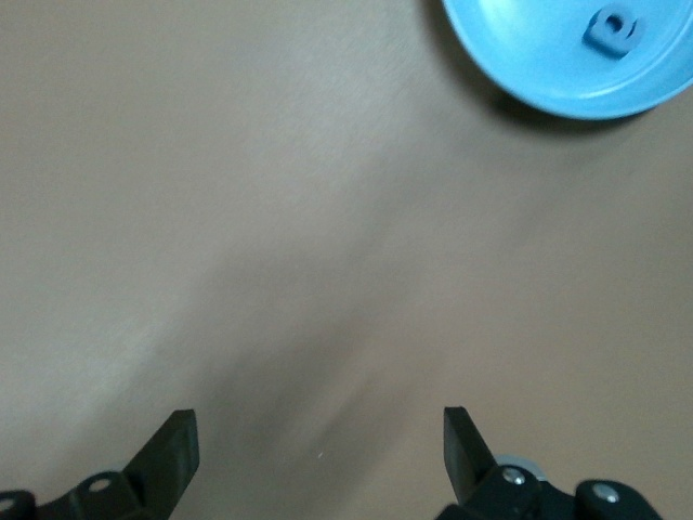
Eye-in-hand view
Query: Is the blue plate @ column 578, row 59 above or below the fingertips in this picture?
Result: In the picture, the blue plate @ column 578, row 59 is above the fingertips.
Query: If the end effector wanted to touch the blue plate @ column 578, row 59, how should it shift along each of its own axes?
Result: It's 15.8 cm right, 17.5 cm up and 11.9 cm forward in the gripper's frame.
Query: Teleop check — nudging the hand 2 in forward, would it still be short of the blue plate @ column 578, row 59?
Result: yes
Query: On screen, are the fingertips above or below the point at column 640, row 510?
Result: The fingertips appear above the point at column 640, row 510 in the image.
